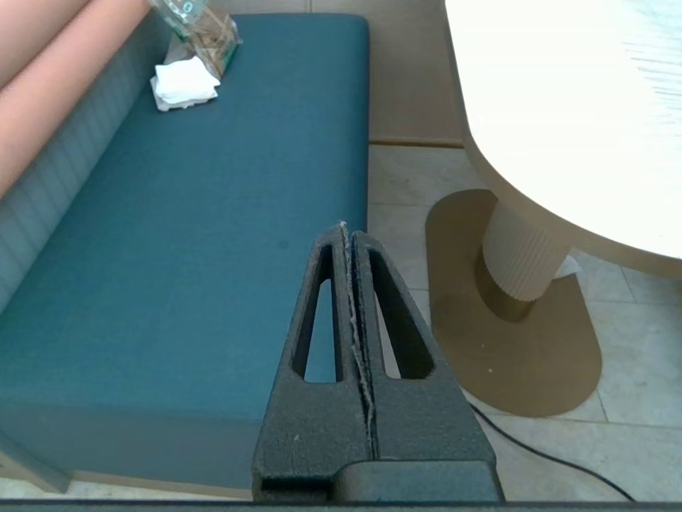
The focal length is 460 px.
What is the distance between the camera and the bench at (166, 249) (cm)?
72.2 centimeters.
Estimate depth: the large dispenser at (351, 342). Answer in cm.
No large dispenser in view.
